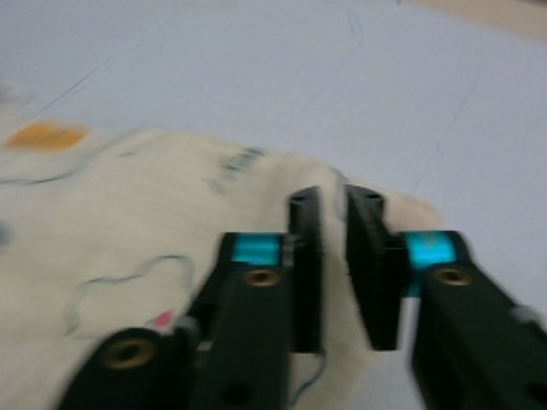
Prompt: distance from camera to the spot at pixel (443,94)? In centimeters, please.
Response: 19.7 centimeters or so.

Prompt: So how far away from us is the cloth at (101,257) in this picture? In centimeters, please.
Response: Approximately 13.8 centimeters.

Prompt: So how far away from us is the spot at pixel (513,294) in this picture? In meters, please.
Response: The depth is 0.138 meters.

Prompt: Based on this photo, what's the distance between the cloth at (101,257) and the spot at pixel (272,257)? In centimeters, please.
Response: It's about 8.8 centimeters.

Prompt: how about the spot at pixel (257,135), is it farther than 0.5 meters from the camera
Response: No.

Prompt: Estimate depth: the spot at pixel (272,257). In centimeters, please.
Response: That's 7.6 centimeters.

